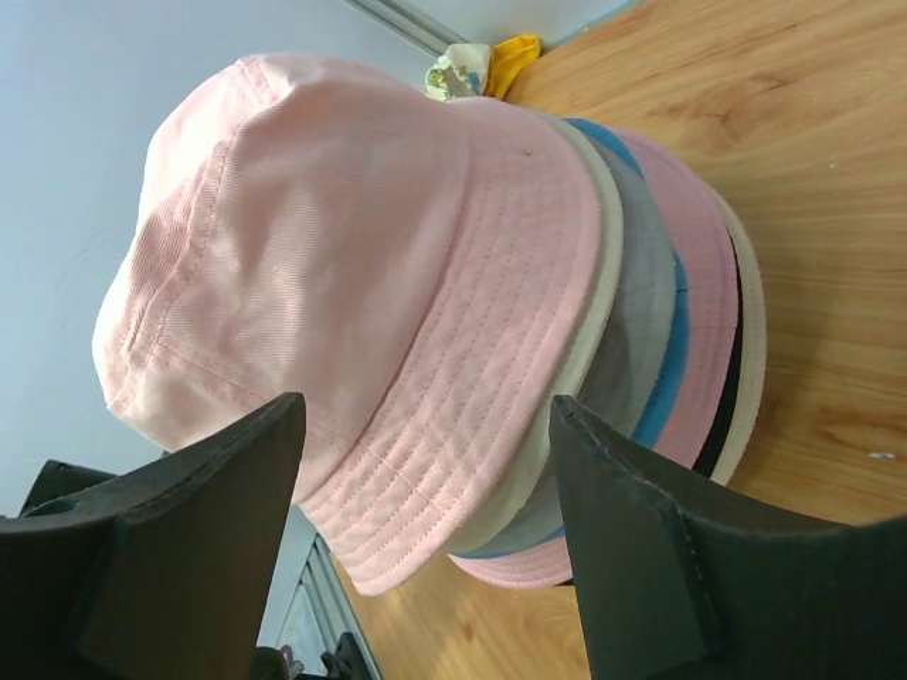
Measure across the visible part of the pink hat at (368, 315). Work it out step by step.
Physical size: about 14.3 cm
Edges: (139, 204), (540, 398)
Size in the image = sqrt((540 - 139)^2 + (398 - 204)^2) = 445 px
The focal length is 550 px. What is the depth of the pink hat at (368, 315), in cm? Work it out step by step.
Depth = focal length * physical size / size in the image = 550 * 14.3 / 445 = 17.7 cm
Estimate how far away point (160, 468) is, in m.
0.09
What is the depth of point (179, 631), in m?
0.08
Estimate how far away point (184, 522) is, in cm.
8.2
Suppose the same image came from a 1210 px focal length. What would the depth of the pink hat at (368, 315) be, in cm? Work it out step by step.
Depth = focal length * physical size / size in the image = 1210 * 14.3 / 445 = 38.9 cm
